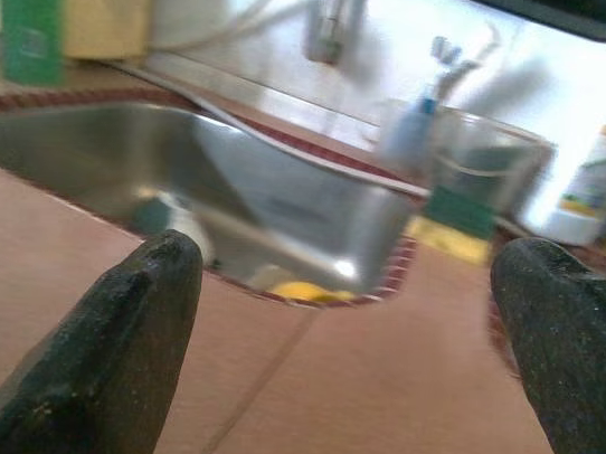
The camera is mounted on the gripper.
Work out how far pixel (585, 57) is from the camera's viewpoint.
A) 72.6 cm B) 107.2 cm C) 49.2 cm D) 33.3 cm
C
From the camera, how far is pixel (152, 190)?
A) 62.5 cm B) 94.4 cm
A
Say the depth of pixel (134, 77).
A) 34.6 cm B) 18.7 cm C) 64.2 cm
C
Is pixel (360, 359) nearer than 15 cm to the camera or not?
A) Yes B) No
B
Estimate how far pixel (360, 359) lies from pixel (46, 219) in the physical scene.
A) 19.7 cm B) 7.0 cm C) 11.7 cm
A
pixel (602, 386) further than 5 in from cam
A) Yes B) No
B
